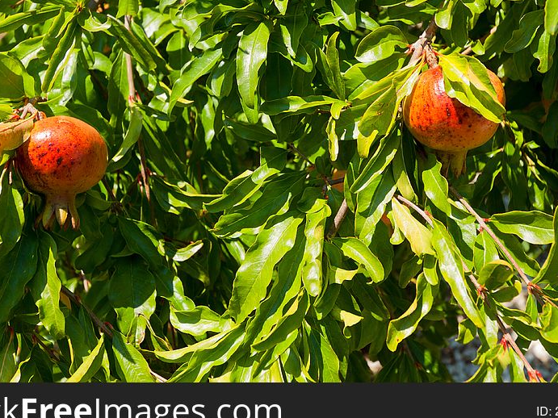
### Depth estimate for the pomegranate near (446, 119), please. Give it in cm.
79.5

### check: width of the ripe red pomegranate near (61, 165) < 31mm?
no

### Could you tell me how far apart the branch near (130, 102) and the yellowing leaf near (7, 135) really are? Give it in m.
0.190

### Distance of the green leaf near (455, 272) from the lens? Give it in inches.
31.0

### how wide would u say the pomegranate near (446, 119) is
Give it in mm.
76

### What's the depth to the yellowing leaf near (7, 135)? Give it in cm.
80.1

